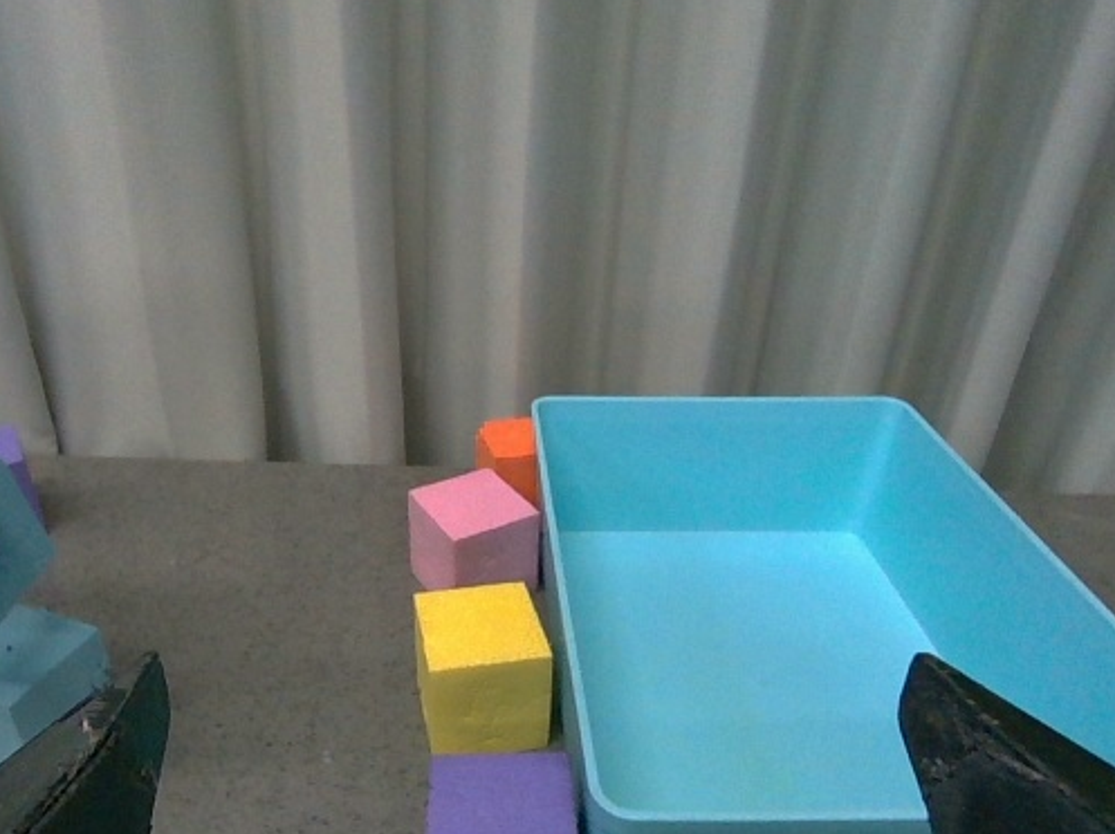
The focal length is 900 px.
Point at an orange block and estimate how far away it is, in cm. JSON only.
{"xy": [510, 438], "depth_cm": 61.1}
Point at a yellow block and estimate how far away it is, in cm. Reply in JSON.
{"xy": [483, 655], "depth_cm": 42.6}
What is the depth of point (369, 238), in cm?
62.9
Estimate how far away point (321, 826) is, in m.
0.417
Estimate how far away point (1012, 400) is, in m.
0.698
